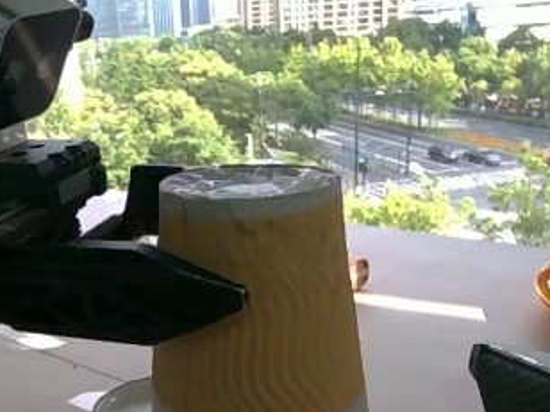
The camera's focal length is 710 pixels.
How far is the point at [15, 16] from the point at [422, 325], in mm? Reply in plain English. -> About 384mm apart.
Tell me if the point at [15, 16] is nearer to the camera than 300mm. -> Yes
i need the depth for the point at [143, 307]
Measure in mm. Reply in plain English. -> I'd estimate 200mm.
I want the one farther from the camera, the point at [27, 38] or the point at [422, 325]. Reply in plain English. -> The point at [422, 325] is further away.
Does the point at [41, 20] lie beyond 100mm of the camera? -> Yes
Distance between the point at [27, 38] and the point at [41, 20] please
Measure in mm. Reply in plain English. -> Estimated: 8mm.
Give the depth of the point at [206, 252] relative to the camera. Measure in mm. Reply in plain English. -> It's about 195mm away.
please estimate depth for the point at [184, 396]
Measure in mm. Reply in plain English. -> The camera is 203mm from the point at [184, 396].
